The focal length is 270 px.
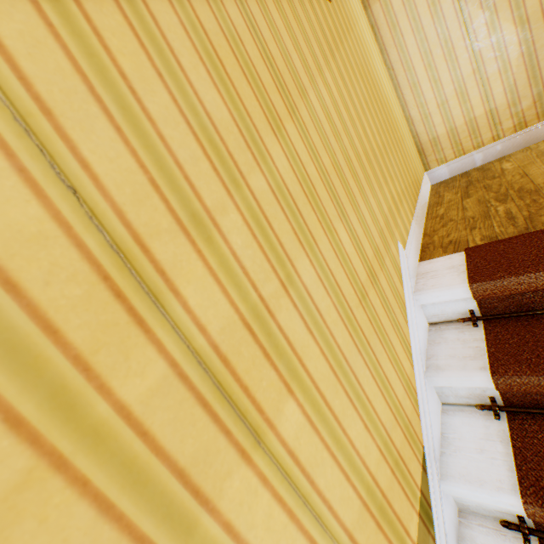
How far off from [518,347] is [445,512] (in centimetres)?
73

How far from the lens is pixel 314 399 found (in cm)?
66

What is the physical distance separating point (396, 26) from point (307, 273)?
10.2 ft

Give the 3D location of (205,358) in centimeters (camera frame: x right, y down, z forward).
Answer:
(-11, 15, 47)

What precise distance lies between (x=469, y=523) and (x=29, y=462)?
1.60 m

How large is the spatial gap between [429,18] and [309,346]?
10.8ft

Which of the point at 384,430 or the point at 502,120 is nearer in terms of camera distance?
the point at 384,430

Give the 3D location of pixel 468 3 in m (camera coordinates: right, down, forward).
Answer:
(1.65, -2.25, 2.29)

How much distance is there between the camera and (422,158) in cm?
298

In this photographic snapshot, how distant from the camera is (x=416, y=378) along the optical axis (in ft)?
3.97

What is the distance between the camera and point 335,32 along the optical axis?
5.34 feet

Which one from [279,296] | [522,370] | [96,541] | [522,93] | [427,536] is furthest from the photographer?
[522,93]

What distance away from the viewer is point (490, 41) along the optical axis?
2.34m

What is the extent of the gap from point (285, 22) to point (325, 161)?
595 millimetres

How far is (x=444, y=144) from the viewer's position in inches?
111

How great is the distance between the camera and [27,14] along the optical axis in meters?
0.39

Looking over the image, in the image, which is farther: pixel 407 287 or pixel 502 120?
pixel 502 120

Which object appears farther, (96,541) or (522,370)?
(522,370)

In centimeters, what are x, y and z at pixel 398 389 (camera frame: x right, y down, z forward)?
(48, 45, 104)

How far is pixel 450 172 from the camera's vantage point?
292 cm

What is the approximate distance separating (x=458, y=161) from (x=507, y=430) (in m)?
2.67

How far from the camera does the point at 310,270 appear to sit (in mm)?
782

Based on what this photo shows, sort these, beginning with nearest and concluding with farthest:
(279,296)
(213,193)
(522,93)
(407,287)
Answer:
(213,193)
(279,296)
(407,287)
(522,93)
